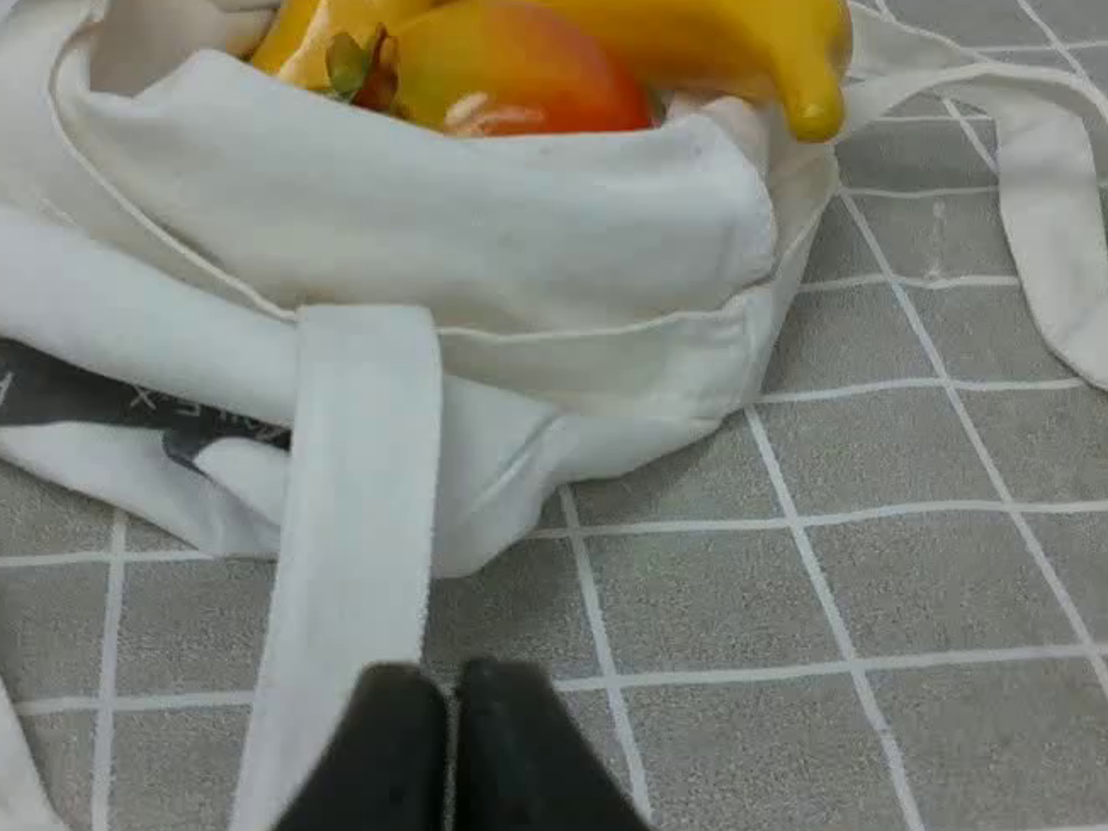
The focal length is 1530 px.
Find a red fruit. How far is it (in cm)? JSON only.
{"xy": [488, 72], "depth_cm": 33.0}
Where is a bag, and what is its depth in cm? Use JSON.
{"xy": [306, 322], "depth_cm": 27.8}
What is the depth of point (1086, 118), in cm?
43.8
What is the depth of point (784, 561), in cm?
32.1
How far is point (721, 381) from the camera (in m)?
0.339
